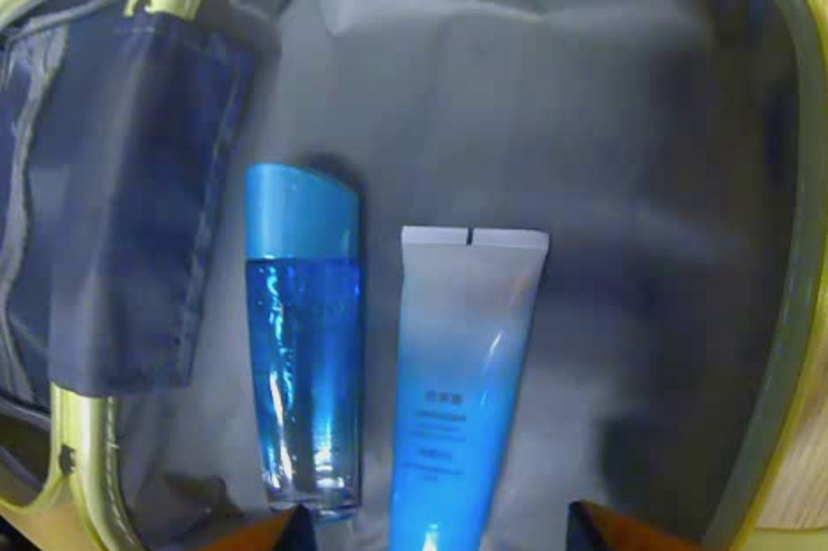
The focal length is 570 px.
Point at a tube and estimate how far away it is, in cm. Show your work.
Pixel: (466, 265)
Edges: (396, 400), (512, 406)
Size in pixels = √((512 - 396)² + (406 - 400)²) = 116 px
True size ≈ 3.9 cm
Distance = focal length × true size / size in pixels = 570 × 3.9 / 116 = 19.2 cm
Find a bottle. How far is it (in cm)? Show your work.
Pixel: (302, 207)
Edges: (249, 343), (360, 340)
Size in pixels = √((360 - 249)² + (343 - 340)²) = 111 px
True size ≈ 3.9 cm
Distance = focal length × true size / size in pixels = 570 × 3.9 / 111 = 20.0 cm
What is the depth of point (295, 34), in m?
0.219
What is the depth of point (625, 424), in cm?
16.9
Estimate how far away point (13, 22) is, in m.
0.257
